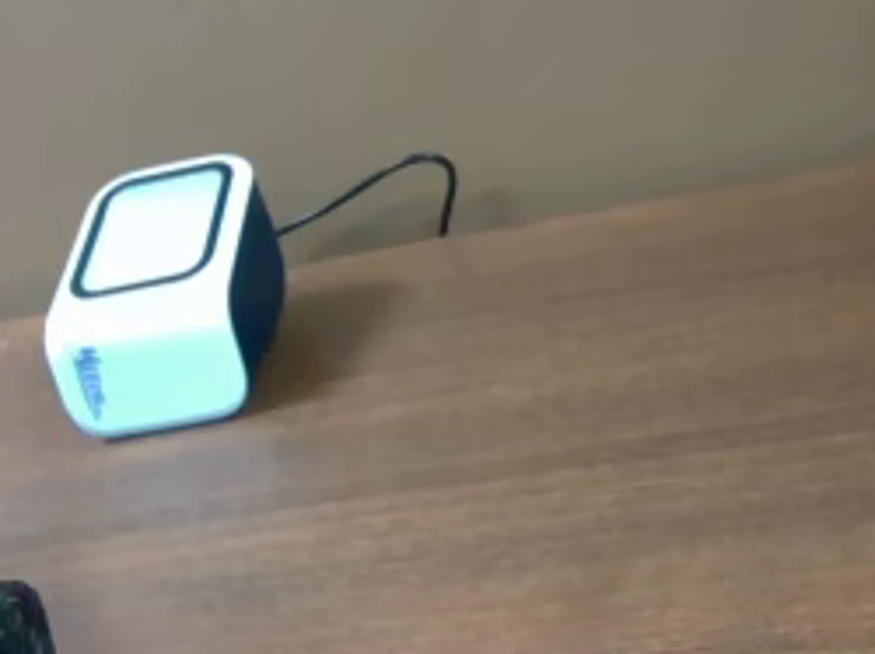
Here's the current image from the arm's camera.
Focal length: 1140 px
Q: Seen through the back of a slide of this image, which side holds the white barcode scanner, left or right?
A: right
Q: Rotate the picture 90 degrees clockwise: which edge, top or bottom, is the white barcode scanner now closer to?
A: top
